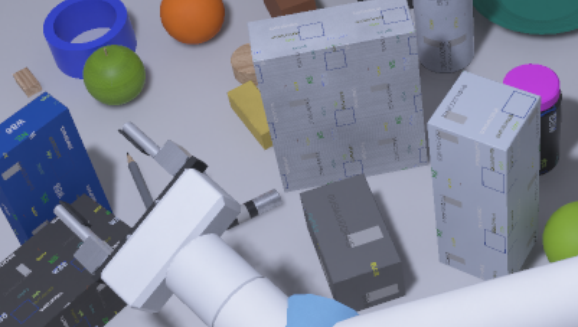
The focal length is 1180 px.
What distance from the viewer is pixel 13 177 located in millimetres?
1145

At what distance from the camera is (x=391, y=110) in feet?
3.92

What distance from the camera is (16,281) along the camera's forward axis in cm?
116.4

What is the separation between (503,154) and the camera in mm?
996

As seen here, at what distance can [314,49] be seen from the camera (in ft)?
3.67

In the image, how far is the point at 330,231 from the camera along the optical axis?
1.15 meters

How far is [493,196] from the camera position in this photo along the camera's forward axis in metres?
1.05

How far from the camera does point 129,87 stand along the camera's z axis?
1.36 meters

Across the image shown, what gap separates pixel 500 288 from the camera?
0.77 meters
